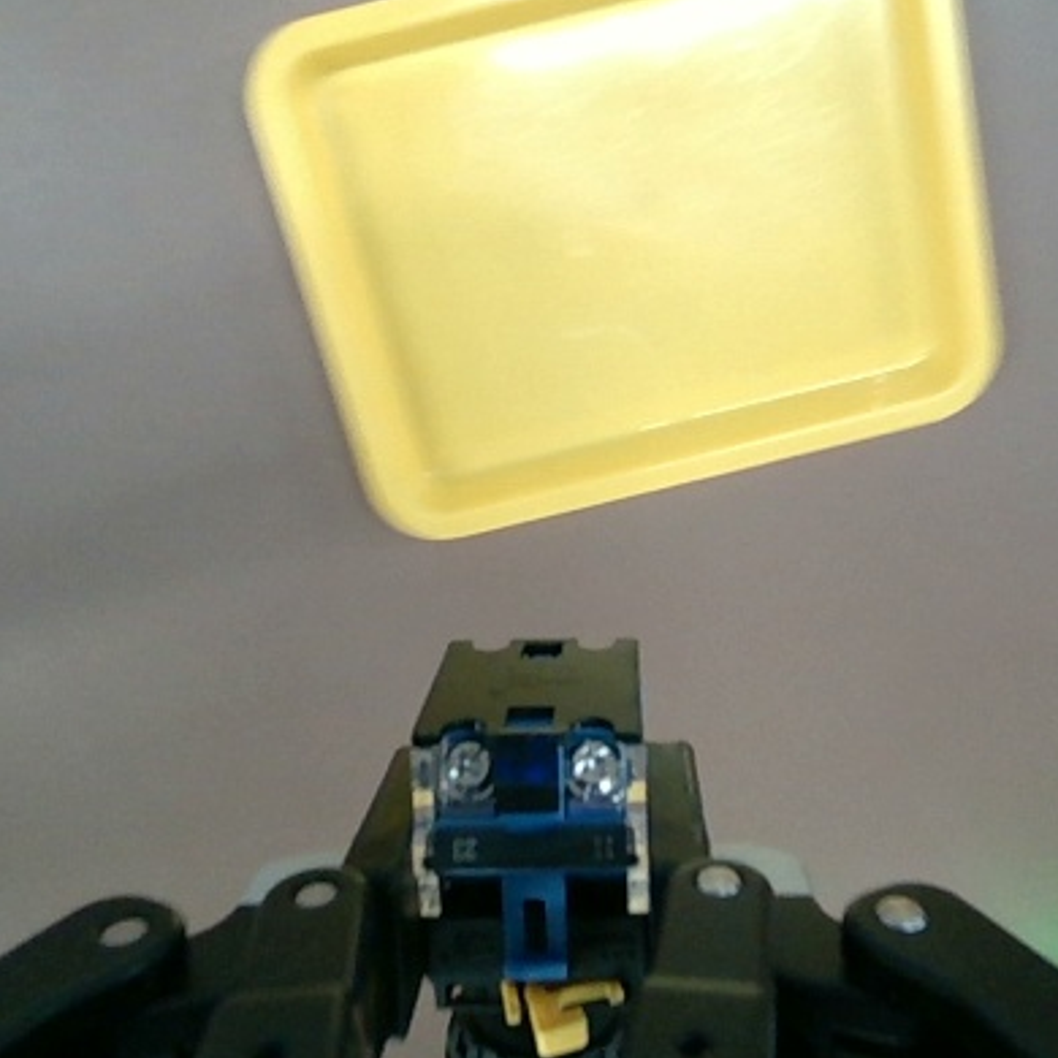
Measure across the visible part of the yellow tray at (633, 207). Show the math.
Actual size ≈ 33.5 cm
Edge pixels: (303, 296), (974, 136)
Size in the image = √((974 − 303)² + (296 − 136)²) = 690 px
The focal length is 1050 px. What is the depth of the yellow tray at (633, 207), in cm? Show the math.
Depth = focal length × actual size / size in the image = 1050 × 33.5 / 690 = 51.0 cm
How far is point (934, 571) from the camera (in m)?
0.61
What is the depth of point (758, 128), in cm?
52.6
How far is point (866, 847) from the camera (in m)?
0.67
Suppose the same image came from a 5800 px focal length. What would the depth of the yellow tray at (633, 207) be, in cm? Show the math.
Depth = focal length × actual size / size in the image = 5800 × 33.5 / 690 = 281.6 cm
